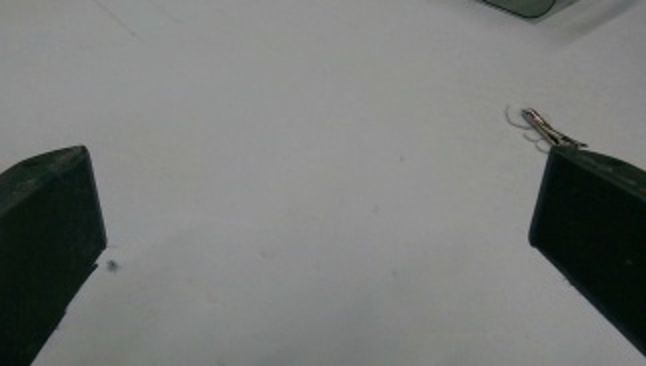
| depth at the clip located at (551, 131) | 22.3 centimeters. |
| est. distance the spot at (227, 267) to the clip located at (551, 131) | 17.4 centimeters. |
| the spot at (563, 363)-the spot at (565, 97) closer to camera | The spot at (563, 363). |
